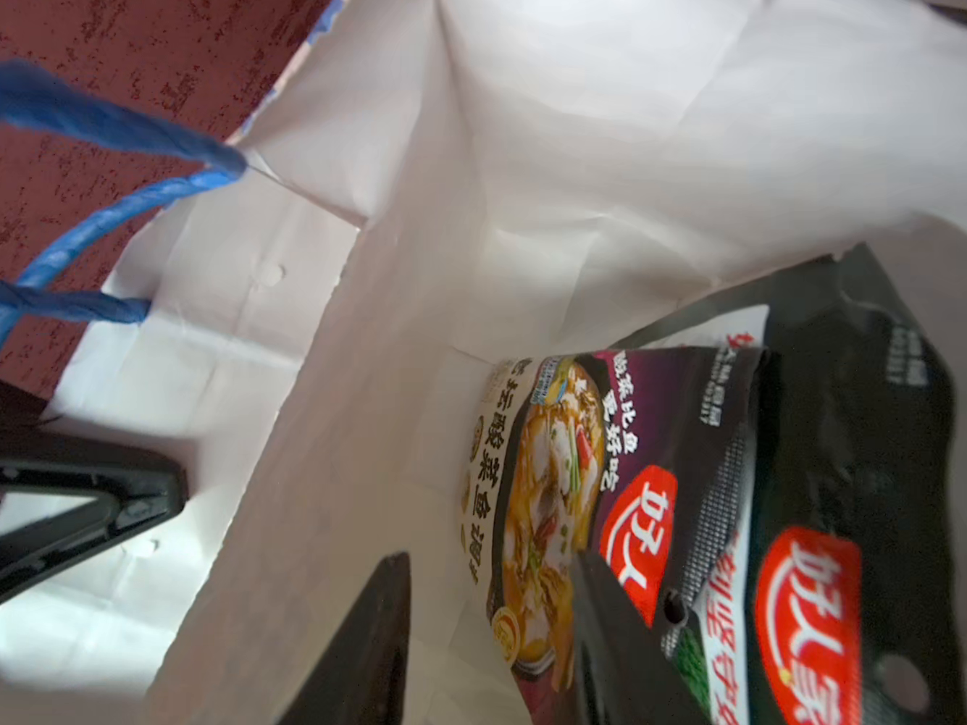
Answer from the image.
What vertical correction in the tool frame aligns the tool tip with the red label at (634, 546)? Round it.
Down 0.05 metres
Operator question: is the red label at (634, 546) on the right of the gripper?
Yes
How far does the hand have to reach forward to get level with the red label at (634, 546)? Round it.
Approx. 0.05 metres
